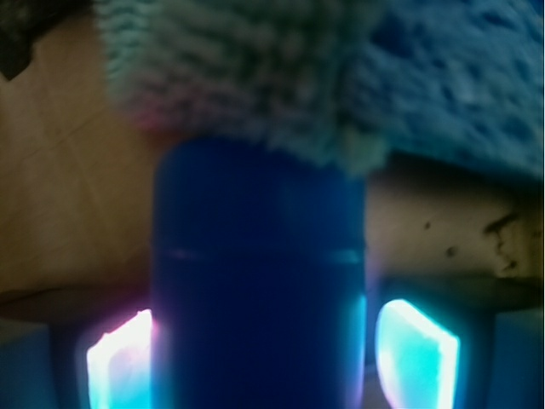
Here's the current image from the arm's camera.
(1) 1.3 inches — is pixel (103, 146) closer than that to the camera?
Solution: no
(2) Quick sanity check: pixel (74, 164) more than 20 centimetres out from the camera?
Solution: no
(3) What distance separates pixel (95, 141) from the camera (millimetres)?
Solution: 69 millimetres
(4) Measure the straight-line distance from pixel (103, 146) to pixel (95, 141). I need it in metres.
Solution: 0.002 metres
